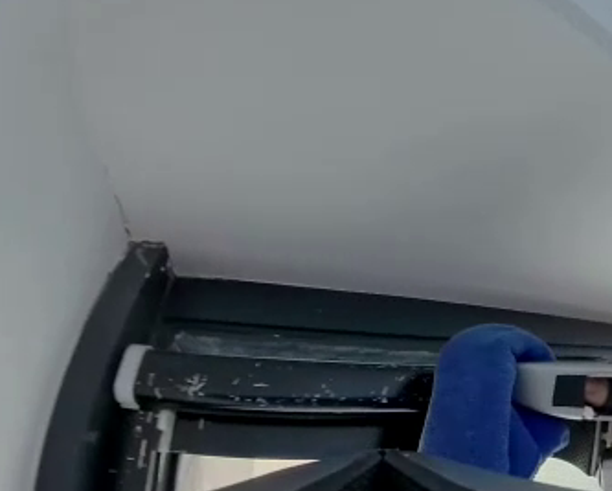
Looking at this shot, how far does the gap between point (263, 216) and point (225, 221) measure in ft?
0.119

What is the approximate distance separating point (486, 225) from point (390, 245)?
3.56 inches

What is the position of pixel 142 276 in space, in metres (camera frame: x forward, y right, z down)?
(0.251, -0.151, 0.023)

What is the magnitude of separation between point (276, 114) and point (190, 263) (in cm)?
17.9

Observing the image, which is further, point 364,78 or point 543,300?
point 543,300

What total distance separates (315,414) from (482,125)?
241mm

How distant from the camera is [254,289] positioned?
298 mm

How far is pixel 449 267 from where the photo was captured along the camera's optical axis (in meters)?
0.259

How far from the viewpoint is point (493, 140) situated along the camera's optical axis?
0.170 m

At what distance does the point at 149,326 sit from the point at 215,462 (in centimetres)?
14.3

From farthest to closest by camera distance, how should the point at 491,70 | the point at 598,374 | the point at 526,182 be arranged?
the point at 526,182
the point at 491,70
the point at 598,374

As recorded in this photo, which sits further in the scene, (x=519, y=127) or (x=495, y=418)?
(x=519, y=127)

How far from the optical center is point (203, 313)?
0.273m

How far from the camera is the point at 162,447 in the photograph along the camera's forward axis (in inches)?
6.73

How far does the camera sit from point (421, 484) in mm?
58

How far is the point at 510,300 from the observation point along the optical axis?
27.8cm

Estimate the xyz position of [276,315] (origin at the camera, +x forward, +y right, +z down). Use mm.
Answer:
(274, -31, 68)

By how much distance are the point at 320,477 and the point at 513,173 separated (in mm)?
236

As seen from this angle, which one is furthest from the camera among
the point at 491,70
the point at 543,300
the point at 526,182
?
the point at 543,300

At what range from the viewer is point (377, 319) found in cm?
27.4

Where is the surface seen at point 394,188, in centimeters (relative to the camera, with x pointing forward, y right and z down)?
(21.3, 6.7, -4.6)

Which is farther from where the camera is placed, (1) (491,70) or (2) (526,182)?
(2) (526,182)

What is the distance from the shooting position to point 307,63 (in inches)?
6.51
